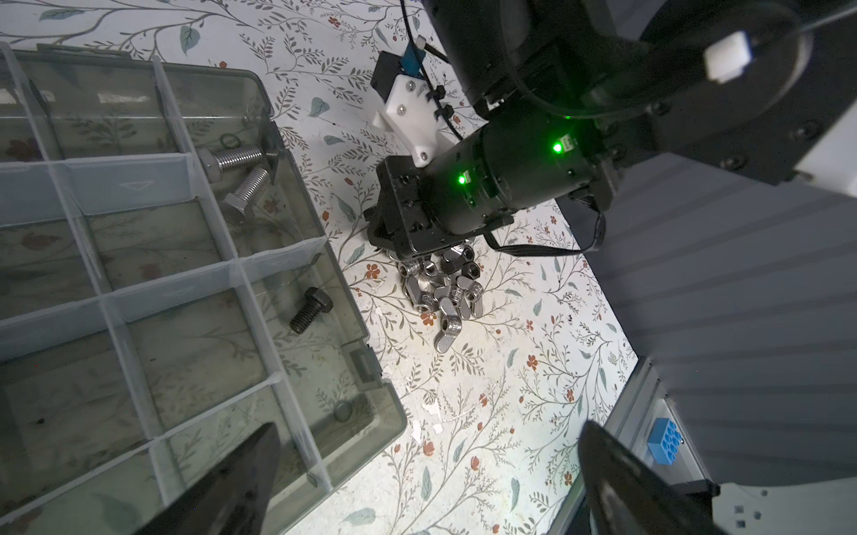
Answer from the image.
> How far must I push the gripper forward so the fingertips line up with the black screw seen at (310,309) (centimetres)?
14.2
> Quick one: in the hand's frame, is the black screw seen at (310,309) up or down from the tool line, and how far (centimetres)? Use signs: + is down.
4.9
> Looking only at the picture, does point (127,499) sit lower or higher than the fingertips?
lower
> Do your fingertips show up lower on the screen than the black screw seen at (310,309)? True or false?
true
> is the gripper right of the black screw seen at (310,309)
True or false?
true
